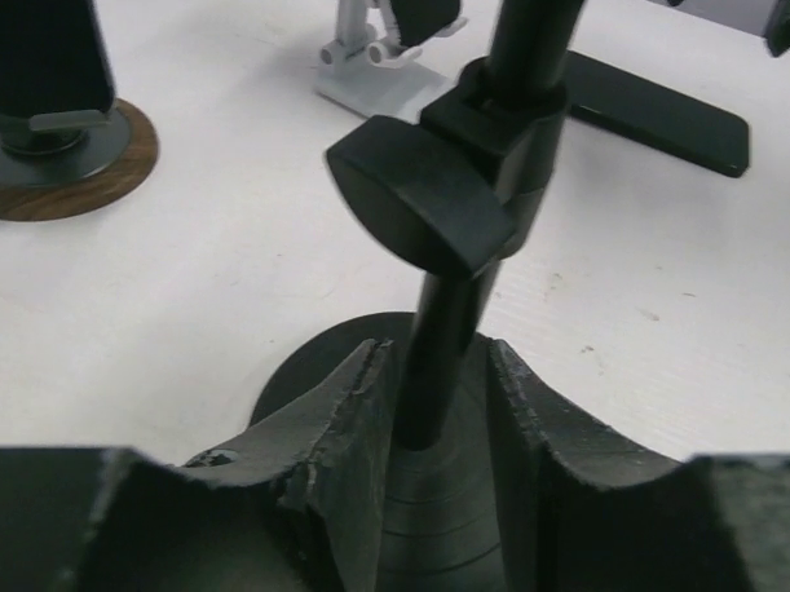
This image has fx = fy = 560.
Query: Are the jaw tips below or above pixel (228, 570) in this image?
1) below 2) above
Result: 2
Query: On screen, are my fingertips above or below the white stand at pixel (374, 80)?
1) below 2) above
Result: 1
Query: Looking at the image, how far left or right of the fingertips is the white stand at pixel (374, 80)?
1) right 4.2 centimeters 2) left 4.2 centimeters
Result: 2
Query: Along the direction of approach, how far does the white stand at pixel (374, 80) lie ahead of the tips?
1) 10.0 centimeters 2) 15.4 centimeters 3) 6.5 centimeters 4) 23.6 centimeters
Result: 4
